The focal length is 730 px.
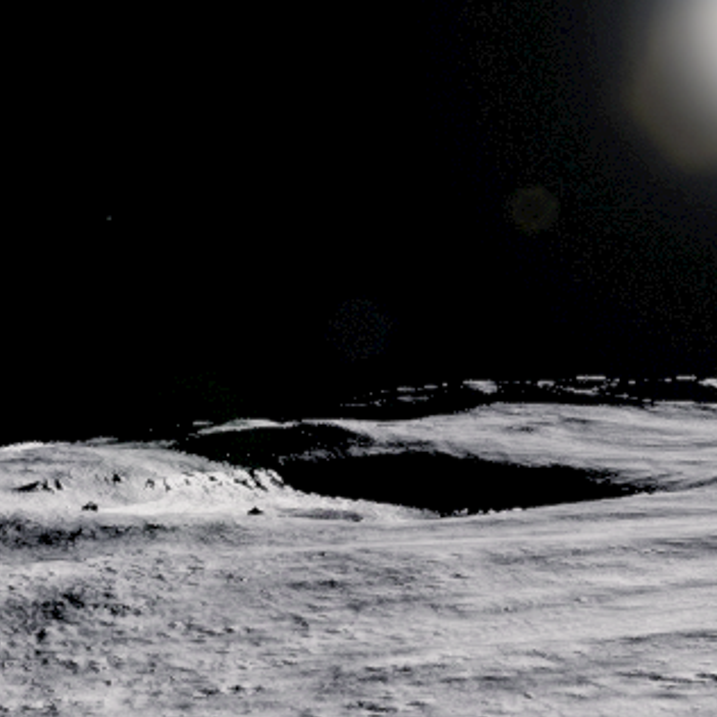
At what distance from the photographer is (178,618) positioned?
4234 cm

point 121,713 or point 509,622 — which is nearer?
point 121,713

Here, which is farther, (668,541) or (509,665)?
(668,541)

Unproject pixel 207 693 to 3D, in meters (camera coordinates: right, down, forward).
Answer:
(-4.73, 11.19, 27.50)

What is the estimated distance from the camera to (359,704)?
72.3ft

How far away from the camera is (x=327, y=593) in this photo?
4539cm

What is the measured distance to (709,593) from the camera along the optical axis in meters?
32.7

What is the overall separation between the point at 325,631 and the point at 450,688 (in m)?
14.7

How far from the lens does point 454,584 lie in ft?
146

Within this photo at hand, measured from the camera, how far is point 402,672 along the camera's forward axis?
25.5m

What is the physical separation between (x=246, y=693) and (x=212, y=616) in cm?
1626

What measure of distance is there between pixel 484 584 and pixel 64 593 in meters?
26.2

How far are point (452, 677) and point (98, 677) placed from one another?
1623 cm

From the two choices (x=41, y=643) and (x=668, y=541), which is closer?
(x=41, y=643)

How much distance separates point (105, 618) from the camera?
44011 mm

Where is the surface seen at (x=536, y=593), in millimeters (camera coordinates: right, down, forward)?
(9738, 12182, 39064)

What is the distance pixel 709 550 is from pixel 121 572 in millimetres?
39840

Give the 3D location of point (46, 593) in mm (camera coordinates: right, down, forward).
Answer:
(-18580, 14132, 50684)

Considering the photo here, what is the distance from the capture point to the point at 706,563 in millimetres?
42624

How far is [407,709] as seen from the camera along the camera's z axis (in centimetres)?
2050

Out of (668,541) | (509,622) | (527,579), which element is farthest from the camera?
(668,541)

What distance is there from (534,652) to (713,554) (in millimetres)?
26068

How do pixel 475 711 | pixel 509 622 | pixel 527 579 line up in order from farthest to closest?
pixel 527 579, pixel 509 622, pixel 475 711
